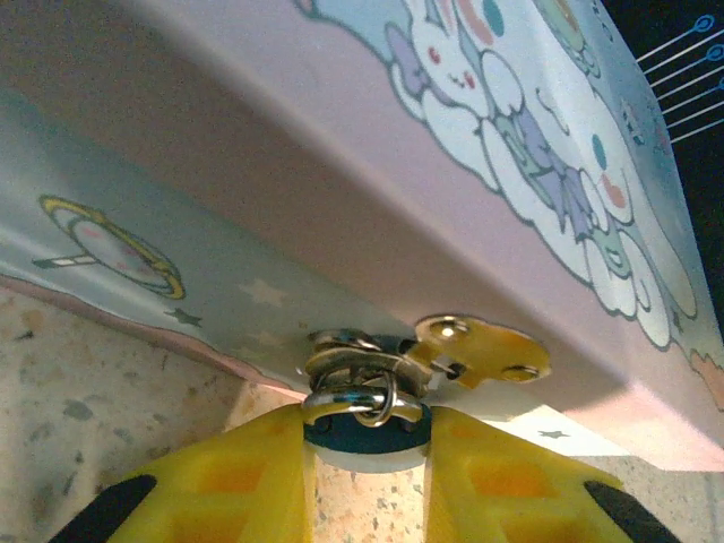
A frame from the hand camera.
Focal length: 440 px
Camera-to-spot at (x=231, y=485) range?
(A) 10.9 cm
(B) 7.0 cm
(C) 16.8 cm
(D) 26.0 cm
B
which of the spot at (x=716, y=253) and the padlock seen at (x=360, y=442) does the camera see from farther away
(A) the spot at (x=716, y=253)
(B) the padlock seen at (x=360, y=442)
A
Need depth of the spot at (x=161, y=431) from the camera.
(A) 8.7 cm
(B) 4.9 cm
A
Does the spot at (x=496, y=397) fall at a range of less than 5 cm from the camera?
(A) Yes
(B) No
B
Estimate how far from the lens the spot at (x=27, y=501) is.
(A) 7.1 cm
(B) 11.1 cm
(C) 17.5 cm
(D) 27.7 cm
A
distance from the spot at (x=27, y=501) to the padlock seen at (x=360, y=442)?
(A) 16.7 cm
(B) 9.6 cm
(C) 5.5 cm
(D) 29.1 cm
C
Estimate the camera's range to the spot at (x=304, y=429).
(A) 4.0 cm
(B) 8.2 cm
(C) 1.9 cm
B
